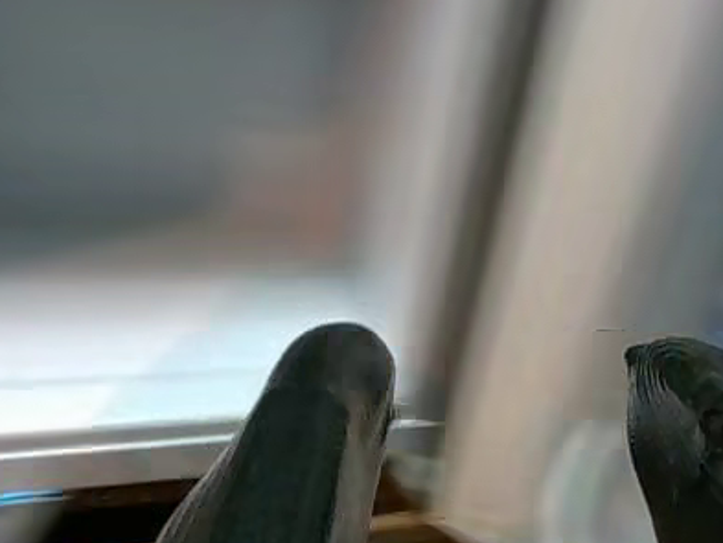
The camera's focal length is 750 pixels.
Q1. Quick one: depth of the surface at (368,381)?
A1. 8.3 cm.

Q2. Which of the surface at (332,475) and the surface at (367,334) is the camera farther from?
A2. The surface at (367,334).

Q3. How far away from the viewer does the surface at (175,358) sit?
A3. 37.7 cm.

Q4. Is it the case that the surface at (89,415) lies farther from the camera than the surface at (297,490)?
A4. Yes.

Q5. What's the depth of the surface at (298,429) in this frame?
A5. 7.0 cm.

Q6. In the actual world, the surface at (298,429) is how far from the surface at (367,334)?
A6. 2.3 cm.

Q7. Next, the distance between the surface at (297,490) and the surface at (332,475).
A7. 0.4 cm.

